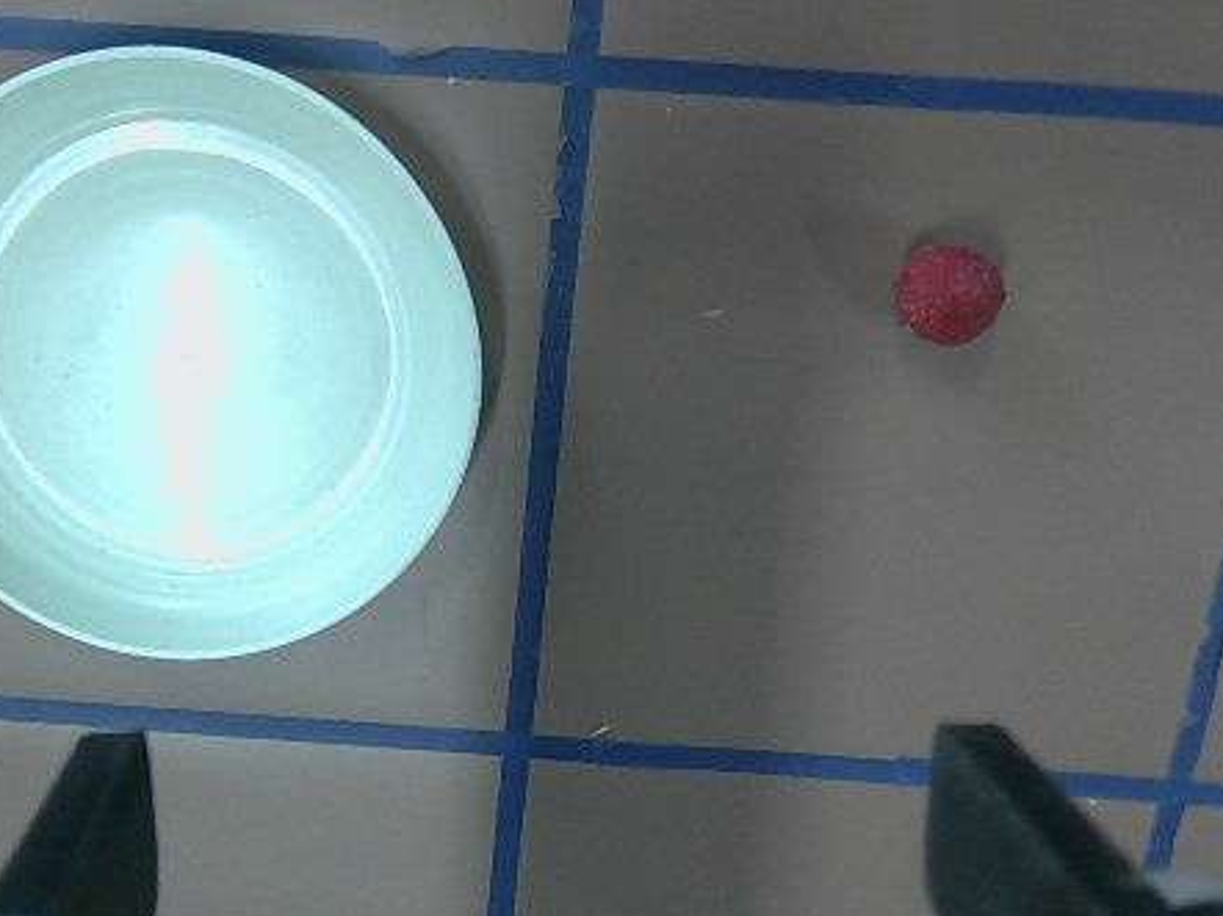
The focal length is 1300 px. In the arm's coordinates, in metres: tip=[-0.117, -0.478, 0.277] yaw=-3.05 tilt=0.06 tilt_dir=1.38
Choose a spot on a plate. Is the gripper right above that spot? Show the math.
Plate: pixel (167, 330)
Spot straight below the gripper: (513, 337)
Error right in the image ≈ -0.112 m
Error up in the image ≈ 0.005 m
Image right, in the arm's axes = (cos(yaw), sin(yaw)) = (cos(-3.05), sin(-3.05)) = (-0.996, -0.091)
Image up, in the arm's axes = (-sin(yaw), cos(yaw)) = (0.091, -0.996)
Move = error right × image right + error up × image up = -0.112 × (-0.996, -0.091) + 0.005 × (0.091, -0.996) = (0.112, 0.005) m
New position = tip + move = (-0.117, -0.478) + (0.112, 0.005) = (-0.005, -0.473) m
Distance to move = √(0.112² + 0.005²) = 0.112 m
Lined up (within 0.02 m)? 0.112 ≥ 0.02, so no
